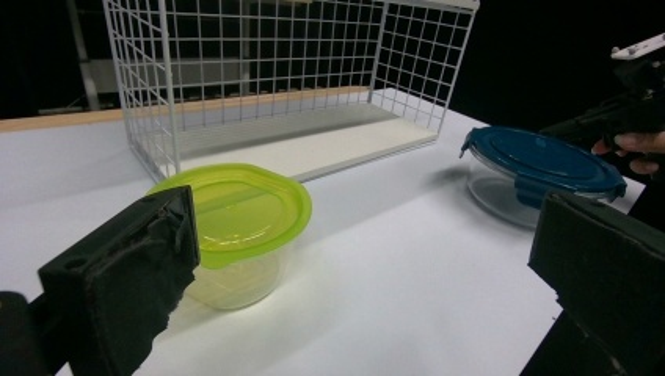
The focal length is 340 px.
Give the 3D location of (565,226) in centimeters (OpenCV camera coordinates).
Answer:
(5.5, 0.9, 7.9)

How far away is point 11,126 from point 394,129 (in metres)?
0.499

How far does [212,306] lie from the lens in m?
0.220

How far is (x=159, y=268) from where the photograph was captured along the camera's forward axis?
72 mm

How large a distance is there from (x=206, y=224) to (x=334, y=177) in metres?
0.212

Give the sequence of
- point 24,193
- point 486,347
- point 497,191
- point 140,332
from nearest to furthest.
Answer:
1. point 140,332
2. point 486,347
3. point 24,193
4. point 497,191

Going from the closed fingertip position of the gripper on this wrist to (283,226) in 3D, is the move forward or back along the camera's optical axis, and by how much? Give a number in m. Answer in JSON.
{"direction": "forward", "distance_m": 0.098}

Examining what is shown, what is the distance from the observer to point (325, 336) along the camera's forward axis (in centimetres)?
21.7

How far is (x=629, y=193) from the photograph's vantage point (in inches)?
18.46

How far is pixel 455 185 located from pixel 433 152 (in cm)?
9.2

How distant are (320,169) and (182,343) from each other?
8.99 inches

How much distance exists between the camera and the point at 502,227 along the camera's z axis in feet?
1.156

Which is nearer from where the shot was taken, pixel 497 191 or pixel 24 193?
pixel 24 193

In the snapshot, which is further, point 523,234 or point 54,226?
point 523,234

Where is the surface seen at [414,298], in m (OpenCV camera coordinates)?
(0.061, 0.082, 0.254)

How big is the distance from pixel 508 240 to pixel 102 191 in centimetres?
39.1

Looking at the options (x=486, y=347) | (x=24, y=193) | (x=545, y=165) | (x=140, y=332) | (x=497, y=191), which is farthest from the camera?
(x=497, y=191)

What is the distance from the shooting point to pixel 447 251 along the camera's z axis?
0.307m

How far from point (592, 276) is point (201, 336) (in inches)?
7.99

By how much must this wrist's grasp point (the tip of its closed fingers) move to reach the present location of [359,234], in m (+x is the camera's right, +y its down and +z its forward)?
(0.015, 0.035, 0.198)

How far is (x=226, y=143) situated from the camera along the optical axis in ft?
1.313

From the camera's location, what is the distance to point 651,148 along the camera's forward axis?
1.249 ft

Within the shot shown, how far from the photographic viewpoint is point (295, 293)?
24.3 centimetres

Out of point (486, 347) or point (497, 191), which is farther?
point (497, 191)

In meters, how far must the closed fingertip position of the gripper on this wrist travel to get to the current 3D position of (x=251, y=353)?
0.138

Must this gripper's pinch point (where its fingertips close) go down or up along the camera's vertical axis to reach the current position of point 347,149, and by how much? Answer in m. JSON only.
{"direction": "up", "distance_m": 0.057}

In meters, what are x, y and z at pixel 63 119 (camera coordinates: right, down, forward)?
(-0.356, -0.091, 0.447)
